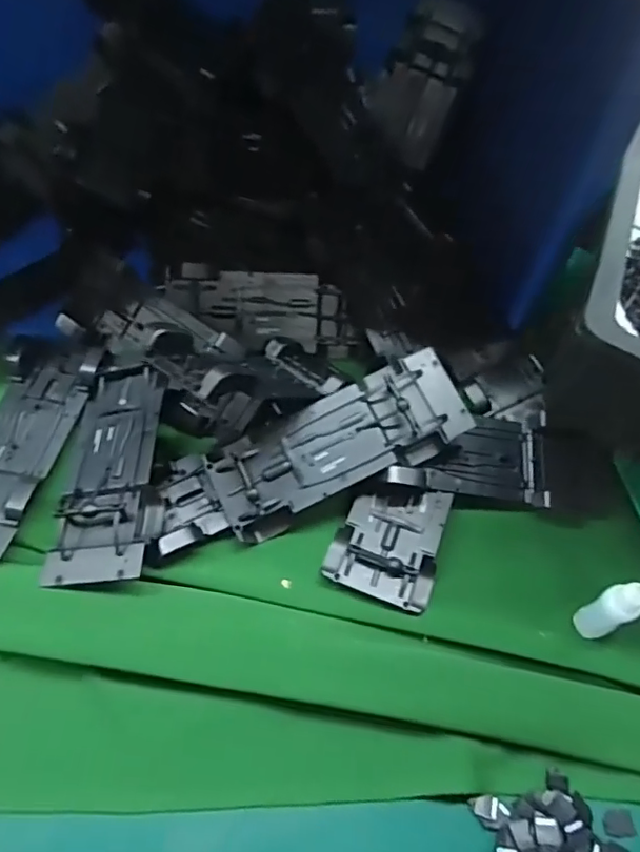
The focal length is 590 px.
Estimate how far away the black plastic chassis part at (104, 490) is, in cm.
43.7
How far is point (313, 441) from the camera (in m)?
0.433
